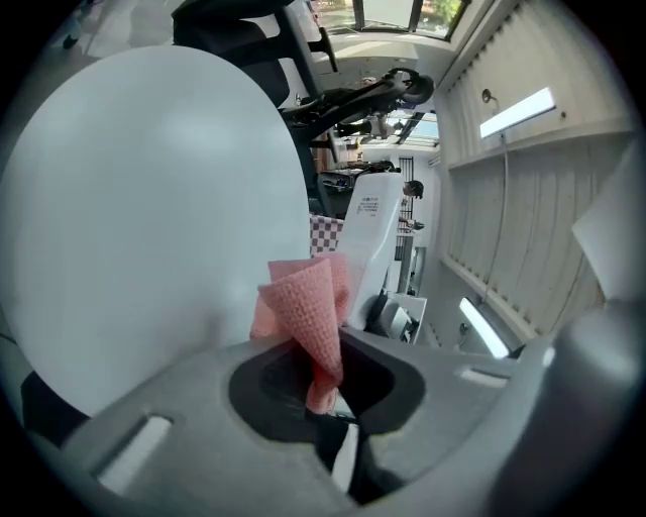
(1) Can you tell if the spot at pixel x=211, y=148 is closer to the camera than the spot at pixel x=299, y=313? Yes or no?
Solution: No
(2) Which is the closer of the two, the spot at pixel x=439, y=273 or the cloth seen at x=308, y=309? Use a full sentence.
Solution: Out of the spot at pixel x=439, y=273 and the cloth seen at x=308, y=309, closest to the camera is the cloth seen at x=308, y=309.
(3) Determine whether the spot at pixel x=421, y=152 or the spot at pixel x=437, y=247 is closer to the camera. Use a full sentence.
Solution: Checking the spot at pixel x=421, y=152 against the spot at pixel x=437, y=247, the one with less depth is the spot at pixel x=437, y=247.
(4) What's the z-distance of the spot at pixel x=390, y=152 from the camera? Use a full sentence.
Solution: Along the camera's viewing axis, the spot at pixel x=390, y=152 is 4.63 m out.
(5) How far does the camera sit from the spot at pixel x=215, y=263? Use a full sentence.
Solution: The range from the camera to the spot at pixel x=215, y=263 is 0.15 m.
